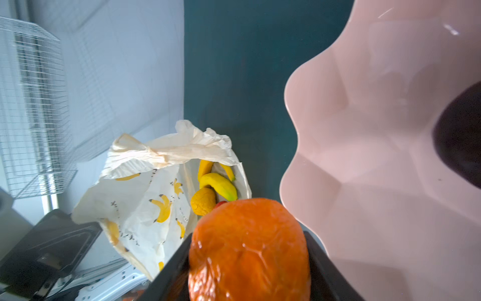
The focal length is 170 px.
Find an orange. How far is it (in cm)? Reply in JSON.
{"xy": [249, 255], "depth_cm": 6.7}
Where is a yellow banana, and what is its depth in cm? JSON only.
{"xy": [213, 179], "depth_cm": 39.9}
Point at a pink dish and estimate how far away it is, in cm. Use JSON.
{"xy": [391, 211], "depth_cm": 12.7}
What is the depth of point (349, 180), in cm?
14.6
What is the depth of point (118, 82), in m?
0.570
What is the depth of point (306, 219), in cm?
14.7
